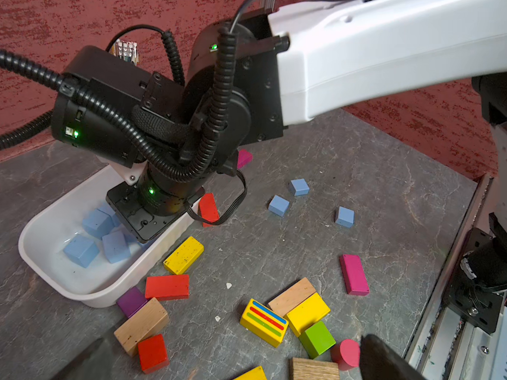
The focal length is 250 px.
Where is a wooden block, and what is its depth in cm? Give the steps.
Pixel: (314, 374)
Edges: (290, 372), (340, 378)
Size in pixels = √((340 − 290)² + (378 − 372)²) = 50 px
True size ≈ 6.1 cm
Depth = focal length × true size / size in pixels = 250 × 6.1 / 50 = 30.5 cm
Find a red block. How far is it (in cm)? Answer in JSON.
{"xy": [152, 348], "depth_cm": 29.9}
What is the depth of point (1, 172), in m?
0.47
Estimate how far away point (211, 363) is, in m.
0.32
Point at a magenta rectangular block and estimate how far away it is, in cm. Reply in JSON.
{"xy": [354, 275], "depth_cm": 39.7}
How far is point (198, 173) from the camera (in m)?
0.18
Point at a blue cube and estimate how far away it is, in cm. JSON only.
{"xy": [80, 250], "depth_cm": 36.1}
